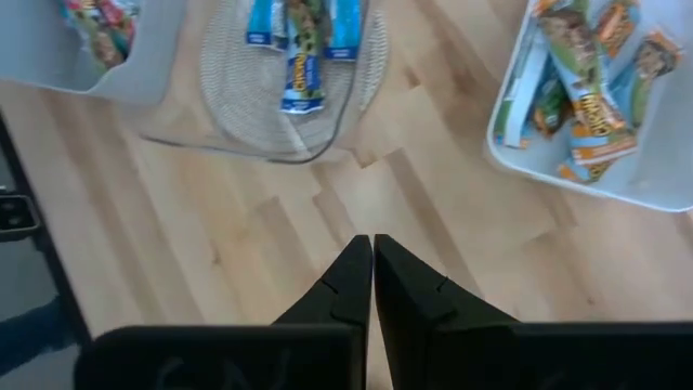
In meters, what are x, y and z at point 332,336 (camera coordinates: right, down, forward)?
(-0.001, 0.014, 0.035)

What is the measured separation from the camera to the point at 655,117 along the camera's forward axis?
28.1 centimetres

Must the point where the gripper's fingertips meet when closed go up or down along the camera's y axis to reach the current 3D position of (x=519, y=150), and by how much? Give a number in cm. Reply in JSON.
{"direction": "up", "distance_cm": 5.6}

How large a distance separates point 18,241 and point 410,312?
53.5cm

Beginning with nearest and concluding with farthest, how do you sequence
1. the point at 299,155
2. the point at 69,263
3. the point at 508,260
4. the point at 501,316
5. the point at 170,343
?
the point at 170,343, the point at 501,316, the point at 508,260, the point at 299,155, the point at 69,263

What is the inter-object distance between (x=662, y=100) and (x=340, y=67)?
26.9cm

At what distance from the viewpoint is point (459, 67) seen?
0.322 m

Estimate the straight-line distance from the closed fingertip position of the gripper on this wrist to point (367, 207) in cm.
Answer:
22.9

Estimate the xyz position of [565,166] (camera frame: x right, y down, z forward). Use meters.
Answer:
(0.179, -0.023, 0.285)

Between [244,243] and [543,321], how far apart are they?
288 mm

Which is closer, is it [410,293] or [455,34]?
[410,293]

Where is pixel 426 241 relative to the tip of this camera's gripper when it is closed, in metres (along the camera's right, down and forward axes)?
(0.064, 0.024, 0.215)

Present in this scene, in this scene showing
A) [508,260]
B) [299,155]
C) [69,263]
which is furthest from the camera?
[69,263]

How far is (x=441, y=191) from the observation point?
319 mm

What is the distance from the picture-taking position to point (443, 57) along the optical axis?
32.6 cm

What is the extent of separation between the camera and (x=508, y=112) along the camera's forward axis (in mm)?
287

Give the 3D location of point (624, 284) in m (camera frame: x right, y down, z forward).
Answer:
(0.233, 0.075, 0.291)

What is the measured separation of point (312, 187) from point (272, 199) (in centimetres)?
4.4

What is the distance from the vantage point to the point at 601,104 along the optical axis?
0.258 m

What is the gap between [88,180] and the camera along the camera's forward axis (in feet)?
1.333

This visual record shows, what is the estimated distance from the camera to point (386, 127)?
335 mm

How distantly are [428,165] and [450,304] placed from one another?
269mm

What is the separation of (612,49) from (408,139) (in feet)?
0.581

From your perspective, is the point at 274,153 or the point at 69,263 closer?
the point at 274,153

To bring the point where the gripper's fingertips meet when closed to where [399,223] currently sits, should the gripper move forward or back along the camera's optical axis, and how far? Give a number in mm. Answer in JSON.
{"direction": "forward", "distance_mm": 221}

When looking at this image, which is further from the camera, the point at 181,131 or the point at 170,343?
the point at 181,131

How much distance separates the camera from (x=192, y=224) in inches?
14.88
